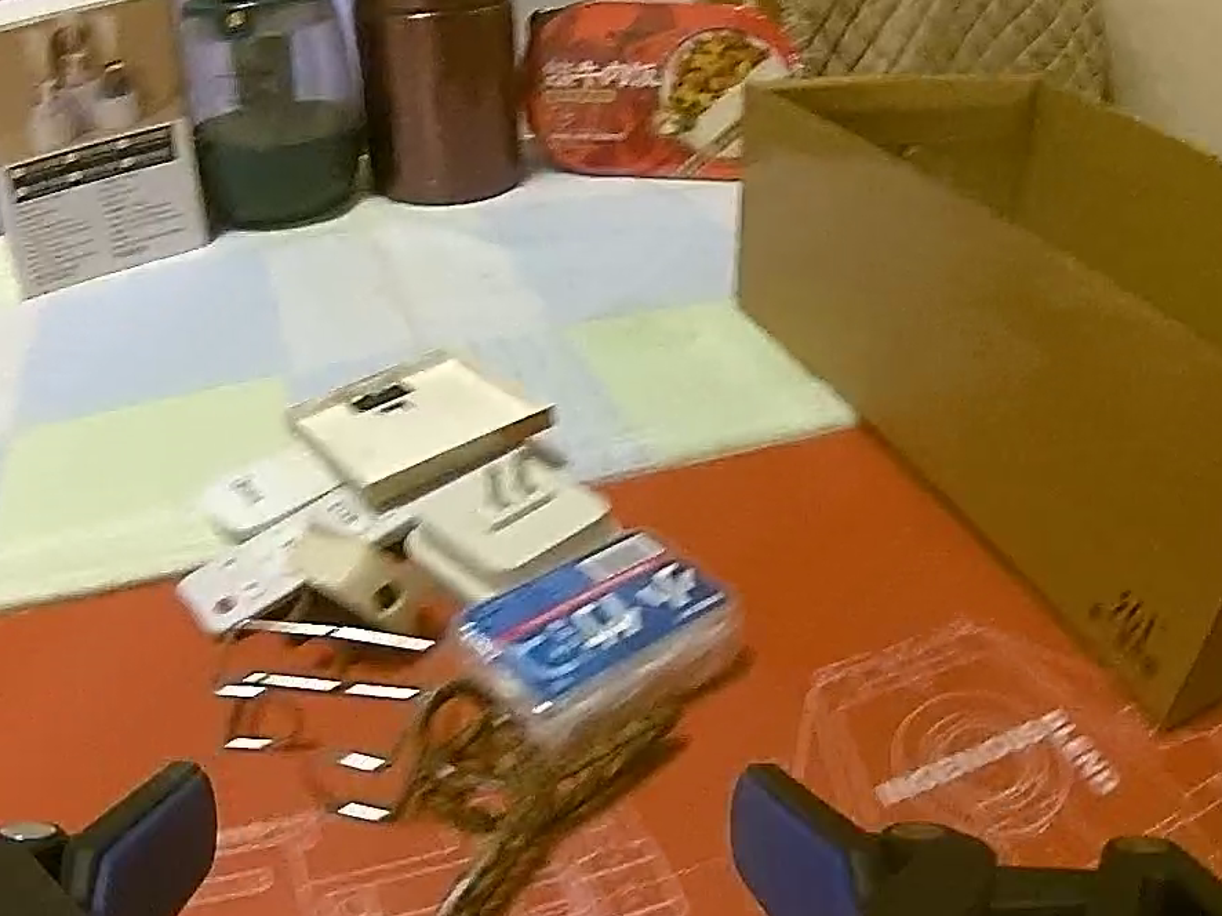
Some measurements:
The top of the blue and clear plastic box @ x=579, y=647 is 0.031 m above the tabletop.
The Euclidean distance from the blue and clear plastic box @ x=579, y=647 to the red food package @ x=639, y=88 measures 0.514 m.
